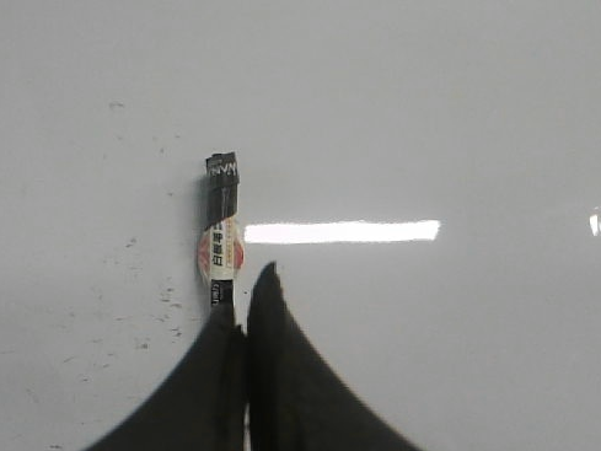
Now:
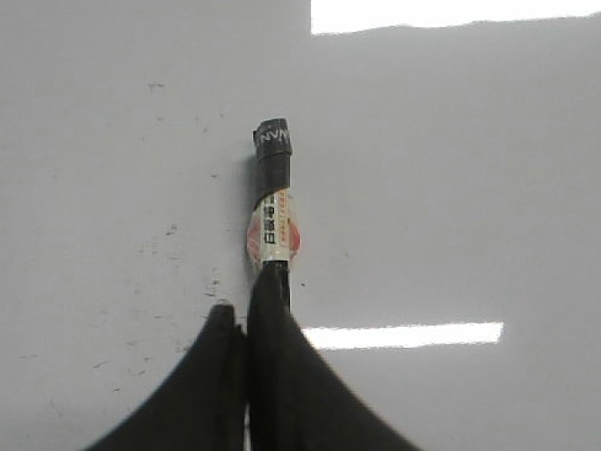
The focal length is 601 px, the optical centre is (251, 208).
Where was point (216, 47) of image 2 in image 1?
[173, 68]
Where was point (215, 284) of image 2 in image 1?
[169, 291]
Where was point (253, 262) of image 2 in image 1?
[203, 275]
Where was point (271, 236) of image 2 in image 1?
[218, 259]
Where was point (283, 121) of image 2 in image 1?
[232, 154]
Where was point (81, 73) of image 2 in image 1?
[45, 90]
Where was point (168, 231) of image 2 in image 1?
[128, 244]
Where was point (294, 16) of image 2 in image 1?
[246, 41]
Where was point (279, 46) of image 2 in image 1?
[231, 70]
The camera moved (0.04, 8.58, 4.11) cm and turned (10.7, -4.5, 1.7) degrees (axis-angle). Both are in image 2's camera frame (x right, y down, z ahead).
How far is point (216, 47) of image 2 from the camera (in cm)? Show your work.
In image 1: (173, 68)
Lens distortion: small
Without the rotation = (173, 68) rotated by (-10.7, 4.5, -1.7) degrees = (220, 185)
Shift in y = 185 - 47 = 138 px
Pixels from centre = 185 - 208 = -23 px
Depth = (focal length * move down - pixels from centre * move ahead) / shift = (601 * 8.58 - (-23) * 4.11) / 138 = (5156.58 - (-94.53)) / 138 = 5251.11 / 138 = 38.1 cm
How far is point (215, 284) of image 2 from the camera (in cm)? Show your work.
In image 1: (169, 291)
Lens distortion: small
Without the rotation = (169, 291) rotated by (-10.7, 4.5, -1.7) degrees = (218, 411)
Shift in y = 411 - 284 = 127 px
Pixels from centre = 411 - 208 = 203 px
Depth = (focal length * move down - pixels from centre * move ahead) / shift = (601 * 8.58 - 203 * 4.11) / 127 = (5156.58 - 834.33) / 127 = 4322.25 / 127 = 34.0 cm
